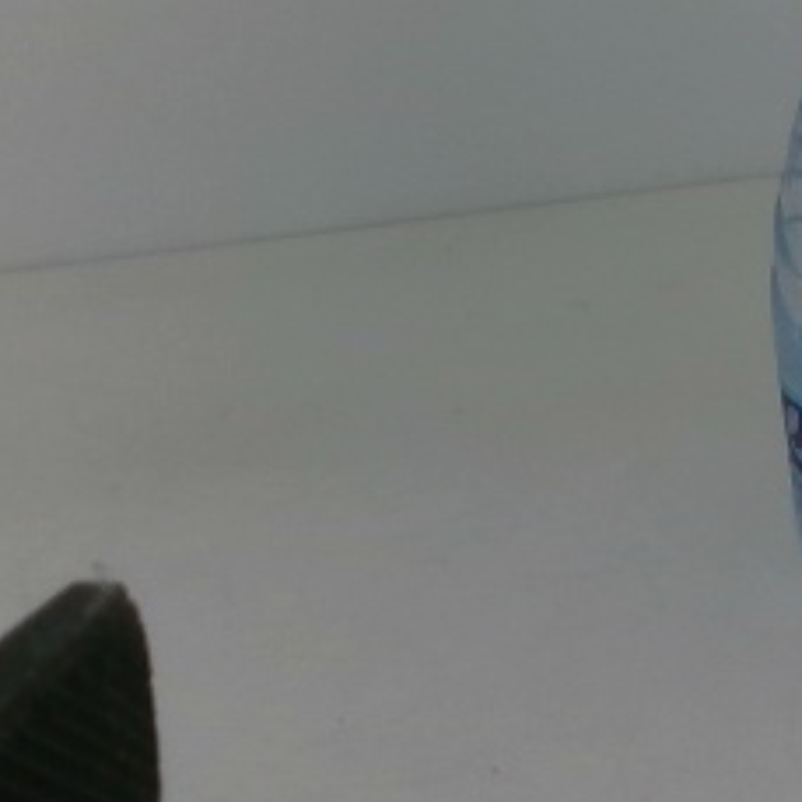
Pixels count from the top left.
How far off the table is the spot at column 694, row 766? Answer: Around 0.0 cm.
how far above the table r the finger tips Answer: Around 17.8 cm.
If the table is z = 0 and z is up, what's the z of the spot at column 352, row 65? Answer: Around 6.0 cm.
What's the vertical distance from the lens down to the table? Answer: Around 26.2 cm.
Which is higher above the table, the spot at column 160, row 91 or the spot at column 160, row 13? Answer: The spot at column 160, row 13.
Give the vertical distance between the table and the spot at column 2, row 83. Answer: Around 6.8 cm.
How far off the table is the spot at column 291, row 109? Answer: Around 4.4 cm.
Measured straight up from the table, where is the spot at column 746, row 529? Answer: Around 0.0 cm.
